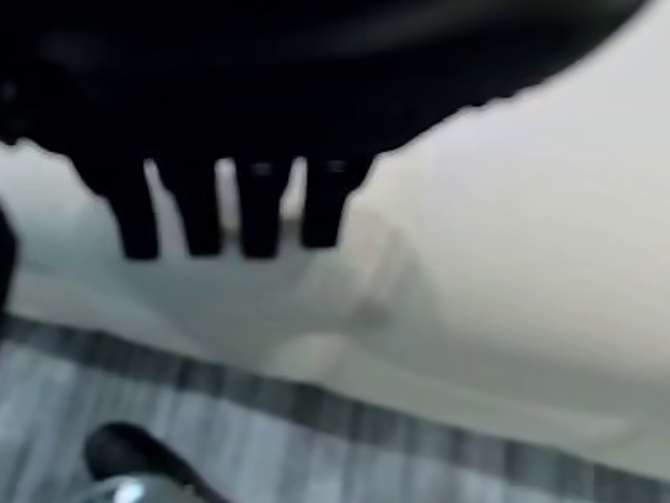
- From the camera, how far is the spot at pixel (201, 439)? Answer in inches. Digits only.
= 20.8
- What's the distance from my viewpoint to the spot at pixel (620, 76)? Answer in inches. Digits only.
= 8.9
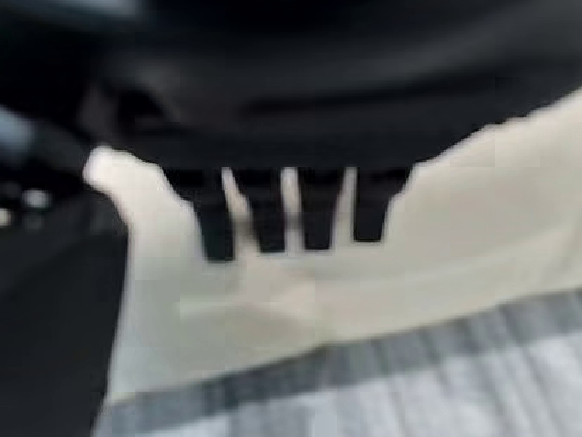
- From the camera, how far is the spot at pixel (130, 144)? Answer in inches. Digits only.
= 2.9
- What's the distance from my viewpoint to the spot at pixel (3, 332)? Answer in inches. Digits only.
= 3.0
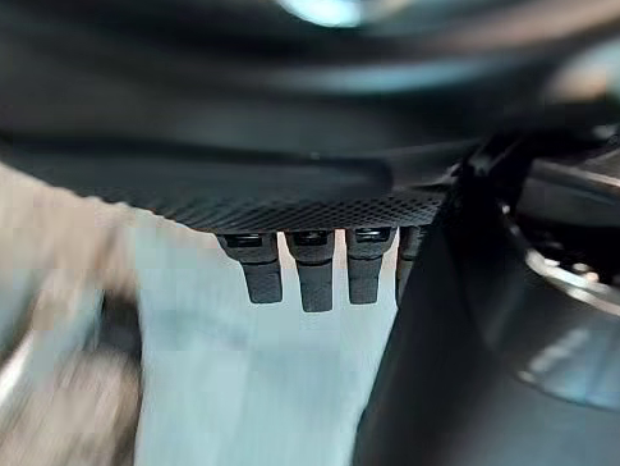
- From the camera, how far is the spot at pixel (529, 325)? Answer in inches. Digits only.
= 1.9
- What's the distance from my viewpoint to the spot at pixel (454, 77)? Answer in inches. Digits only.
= 2.0
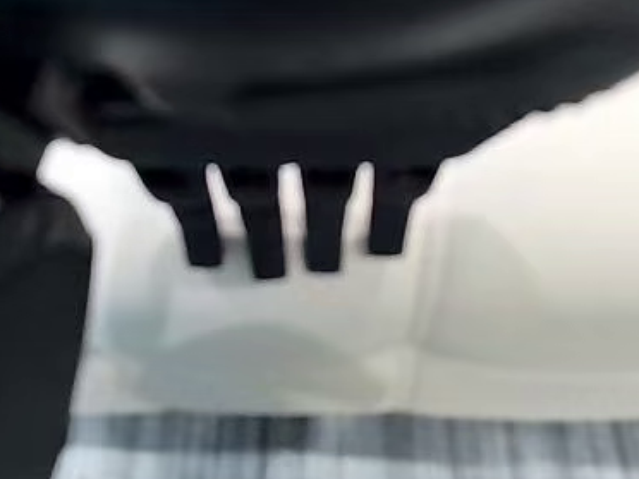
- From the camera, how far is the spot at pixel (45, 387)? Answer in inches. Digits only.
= 3.6
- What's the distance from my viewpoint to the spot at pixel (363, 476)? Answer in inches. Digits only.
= 20.4
